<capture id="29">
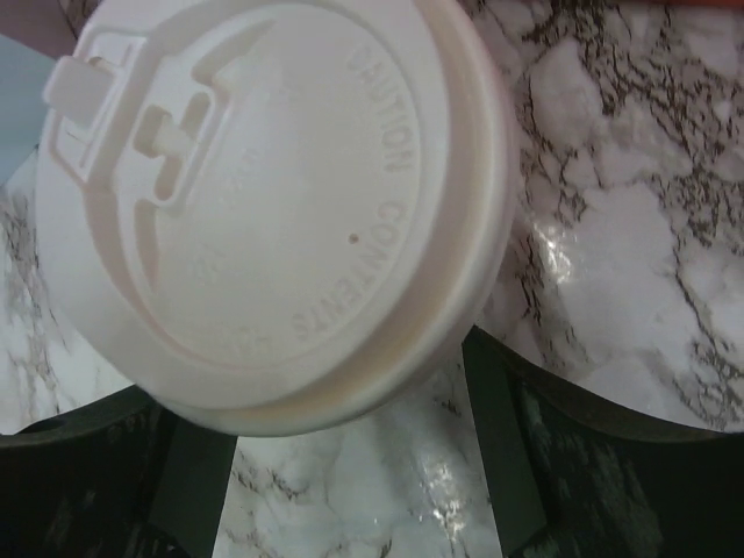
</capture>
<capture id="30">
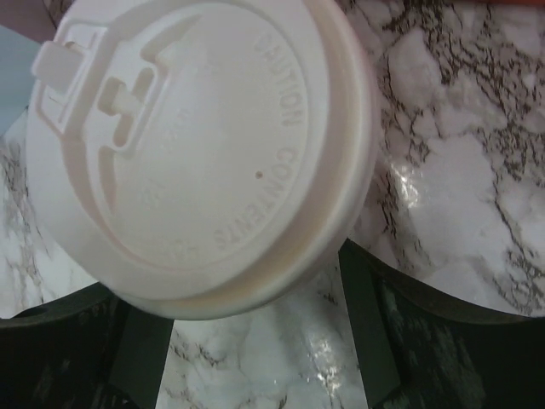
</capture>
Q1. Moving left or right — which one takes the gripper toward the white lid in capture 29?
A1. left

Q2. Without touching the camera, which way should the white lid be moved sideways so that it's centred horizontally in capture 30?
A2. right

